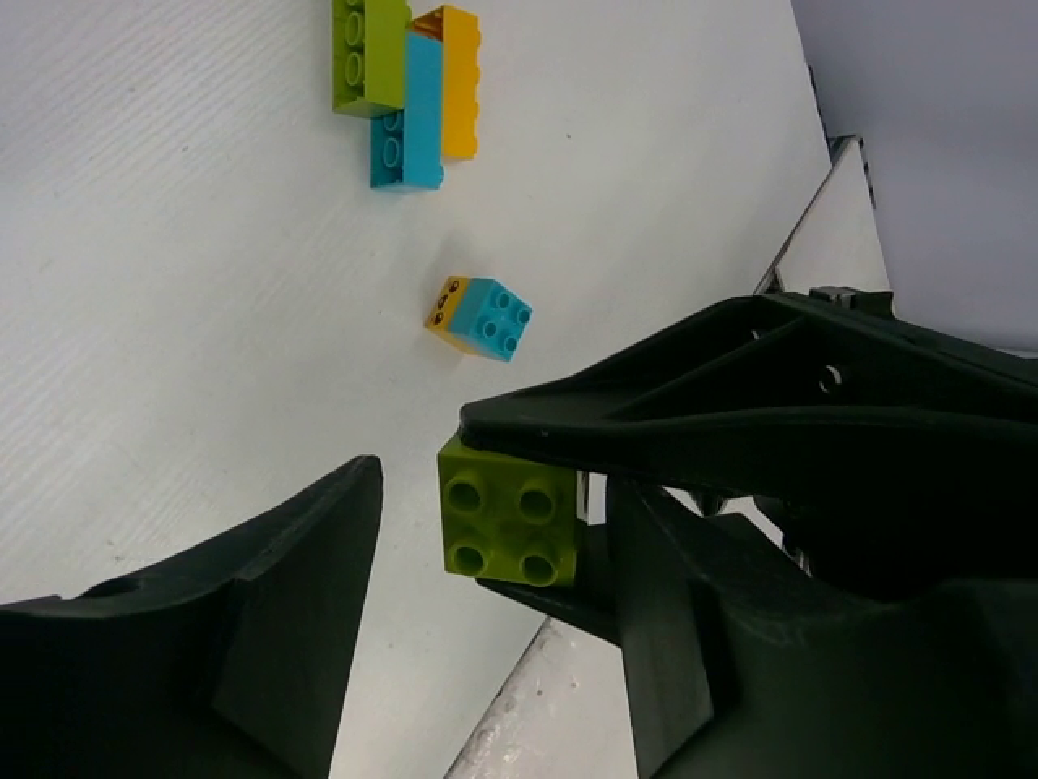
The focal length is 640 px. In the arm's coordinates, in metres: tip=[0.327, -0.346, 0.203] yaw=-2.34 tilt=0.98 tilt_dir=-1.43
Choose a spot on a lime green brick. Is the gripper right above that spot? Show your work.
Lime green brick: at (508, 520)
Spot straight below the gripper: (489, 471)
Gap right in the picture ~ -0.005 m (measured parallel to the ground, though from here the point appears right of the landing spot)
Gap up in the picture ~ -0.008 m
Picture right, in the arm's axes = (cos(yaw), sin(yaw)) = (cos(-2.34), sin(-2.34)) = (-0.696, -0.718)
Picture up, in the arm's axes = (-sin(yaw), cos(yaw)) = (0.718, -0.696)
Move = gap right * picture right + gap up * picture up = -0.005 * (-0.696, -0.718) + (-0.008) * (0.718, -0.696) = (-0.002, 0.009) m
New position = tip + move = (0.327, -0.346) + (-0.002, 0.009) = (0.325, -0.337) m
Length of the move = sqrt((-0.002)**2 + 0.009**2) = 0.009 m
Lined up (within 0.02 m)? 0.009 < 0.02, so yes
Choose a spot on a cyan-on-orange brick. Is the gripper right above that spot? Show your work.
Cyan-on-orange brick: at (480, 315)
Spot straight below the gripper: (489, 471)
Gap right in the picture ~ 0.107 m
Gap up in the picture ~ 0.029 m
Picture right, in the arm's axes = (cos(yaw), sin(yaw)) = (cos(-2.34), sin(-2.34)) = (-0.696, -0.718)
Picture up, in the arm's axes = (-sin(yaw), cos(yaw)) = (0.718, -0.696)
Move = gap right * picture right + gap up * picture up = 0.107 * (-0.696, -0.718) + 0.029 * (0.718, -0.696) = (-0.054, -0.097) m
New position = tip + move = (0.327, -0.346) + (-0.054, -0.097) = (0.273, -0.443) m
Length of the move = sqrt((-0.054)**2 + (-0.097)**2) = 0.111 m
Lined up (within 0.02 m)? 0.111 >= 0.02, so no
